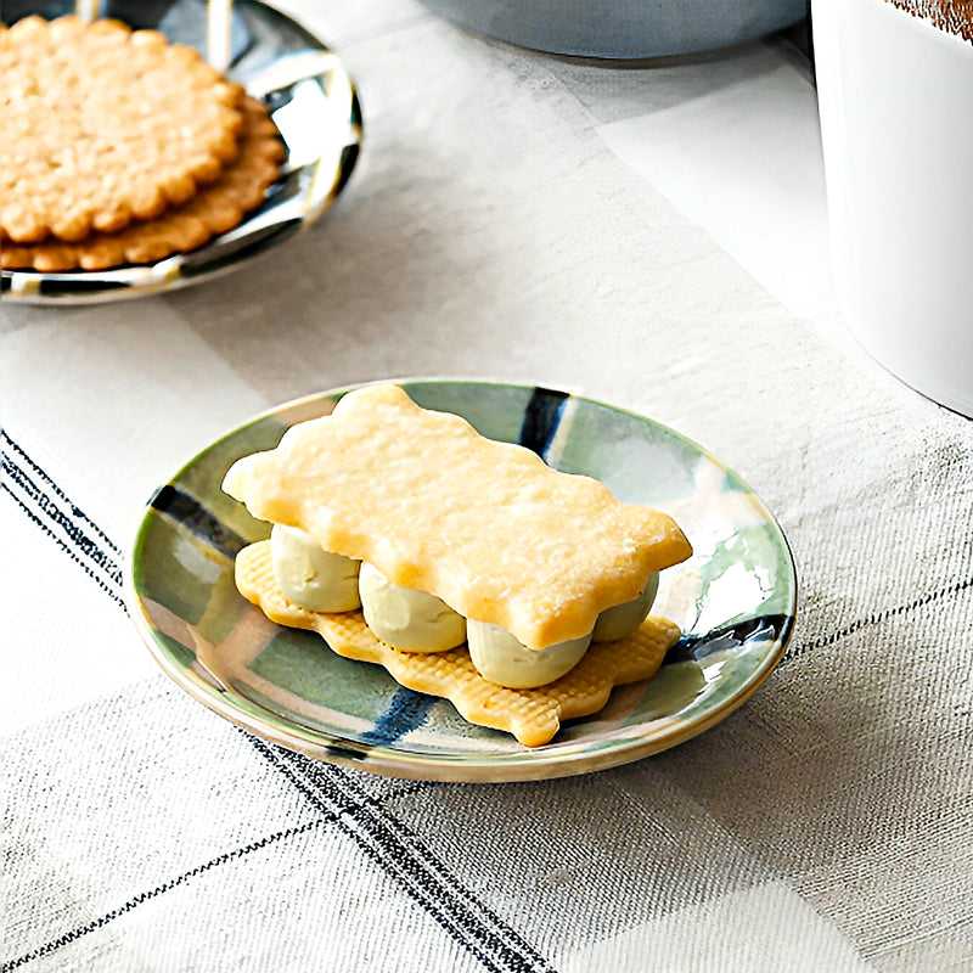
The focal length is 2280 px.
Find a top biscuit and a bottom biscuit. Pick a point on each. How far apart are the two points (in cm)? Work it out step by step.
Top biscuit: at (457, 513), depth ≈ 44.7 cm
Bottom biscuit: at (459, 665), depth ≈ 45.3 cm
Difference across the image ≈ 3.0 cm
Depth difference = 45.3 - 44.7 = 0.6 cm
Distance = sqrt(difference across the image^2 + depth difference^2) = sqrt(3.0^2 + 0.6^2) = 3.1 cm
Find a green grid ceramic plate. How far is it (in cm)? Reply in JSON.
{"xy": [425, 725], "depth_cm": 44.7}
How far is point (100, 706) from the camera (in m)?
0.484
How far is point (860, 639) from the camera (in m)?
0.498
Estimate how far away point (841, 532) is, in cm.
53.2
